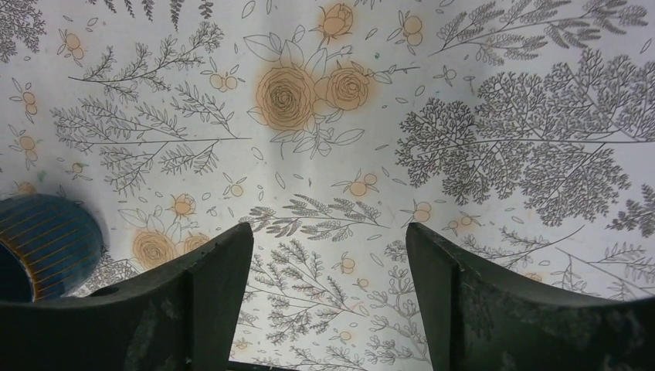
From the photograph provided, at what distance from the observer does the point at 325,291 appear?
0.264 metres

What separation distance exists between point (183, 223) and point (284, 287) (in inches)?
3.74

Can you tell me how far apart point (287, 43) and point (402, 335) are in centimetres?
23.2

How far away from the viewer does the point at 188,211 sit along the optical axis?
0.258 metres

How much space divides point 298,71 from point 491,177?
14.2cm

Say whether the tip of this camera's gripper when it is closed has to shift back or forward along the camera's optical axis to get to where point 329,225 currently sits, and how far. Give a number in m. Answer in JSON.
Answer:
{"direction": "forward", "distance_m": 0.096}

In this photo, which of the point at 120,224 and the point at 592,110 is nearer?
the point at 592,110

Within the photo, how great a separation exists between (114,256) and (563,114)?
0.352 m

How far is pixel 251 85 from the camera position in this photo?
0.720 feet

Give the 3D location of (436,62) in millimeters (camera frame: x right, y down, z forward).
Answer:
(63, -76, 199)

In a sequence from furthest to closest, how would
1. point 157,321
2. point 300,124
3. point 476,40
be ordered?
1. point 300,124
2. point 476,40
3. point 157,321

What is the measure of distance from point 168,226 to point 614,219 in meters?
0.317

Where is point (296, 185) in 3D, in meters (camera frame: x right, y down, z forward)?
(-0.025, -0.003, 0.238)

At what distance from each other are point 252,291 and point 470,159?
19.5 cm

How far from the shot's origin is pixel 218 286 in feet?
0.350

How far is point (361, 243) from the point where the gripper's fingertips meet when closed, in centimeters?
10.2

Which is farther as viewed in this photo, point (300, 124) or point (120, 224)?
point (120, 224)

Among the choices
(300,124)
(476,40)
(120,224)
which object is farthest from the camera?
(120,224)

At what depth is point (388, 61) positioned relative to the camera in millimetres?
203

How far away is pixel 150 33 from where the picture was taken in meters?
0.218

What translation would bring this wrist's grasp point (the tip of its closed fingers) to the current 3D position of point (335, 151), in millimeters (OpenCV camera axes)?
(4, -44, 77)

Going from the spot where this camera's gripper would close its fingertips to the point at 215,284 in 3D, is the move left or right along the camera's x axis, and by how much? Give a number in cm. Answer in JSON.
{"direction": "left", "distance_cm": 3.5}

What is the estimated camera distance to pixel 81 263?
0.842 ft

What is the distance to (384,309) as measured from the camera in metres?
0.262

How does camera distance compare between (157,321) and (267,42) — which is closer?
(157,321)

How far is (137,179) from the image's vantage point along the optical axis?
10.06 inches

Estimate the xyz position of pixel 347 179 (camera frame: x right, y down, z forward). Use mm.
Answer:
(12, -7, 231)
